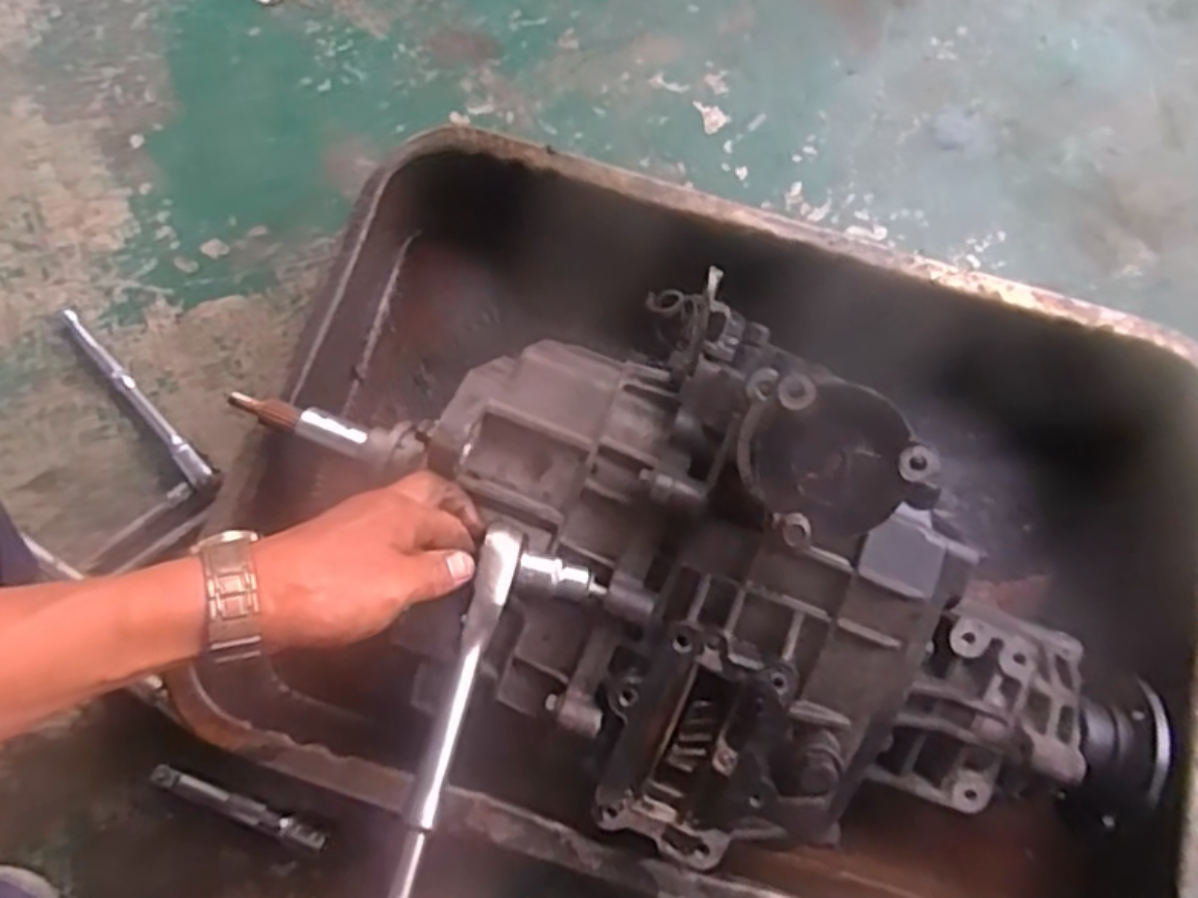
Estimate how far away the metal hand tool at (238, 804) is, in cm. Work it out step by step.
Edge pixels: (152, 770), (324, 847)
Real span across the view ≈ 12.5 cm
Span in the image = √((324 - 152)² + (847 - 770)²) = 188 px
Focal length ≈ 890 px
Distance from the camera = focal length · real span / span in the image = 890 · 12.5 / 188 = 59.2 cm
